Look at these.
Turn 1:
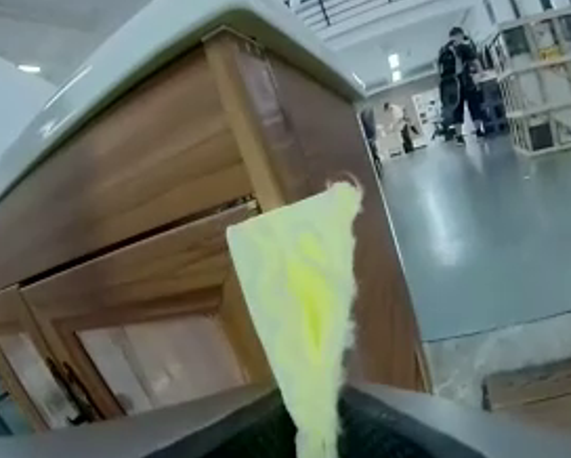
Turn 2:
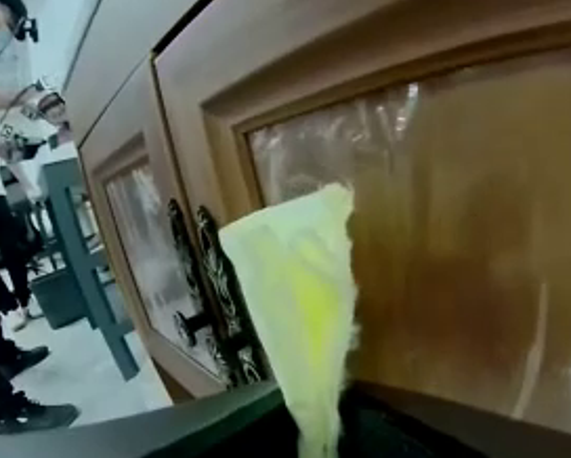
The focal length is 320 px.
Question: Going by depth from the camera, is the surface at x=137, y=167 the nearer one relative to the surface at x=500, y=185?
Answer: No.

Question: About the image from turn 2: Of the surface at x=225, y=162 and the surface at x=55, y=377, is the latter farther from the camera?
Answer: Yes.

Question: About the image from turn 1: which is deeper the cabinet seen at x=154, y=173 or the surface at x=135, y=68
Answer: The cabinet seen at x=154, y=173.

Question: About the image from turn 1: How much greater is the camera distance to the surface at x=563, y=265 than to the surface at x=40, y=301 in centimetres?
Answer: 33.0 centimetres.

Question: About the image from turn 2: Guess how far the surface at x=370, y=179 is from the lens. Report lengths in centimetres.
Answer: 8.9 centimetres.

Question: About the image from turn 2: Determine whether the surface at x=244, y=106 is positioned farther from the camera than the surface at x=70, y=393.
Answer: No.

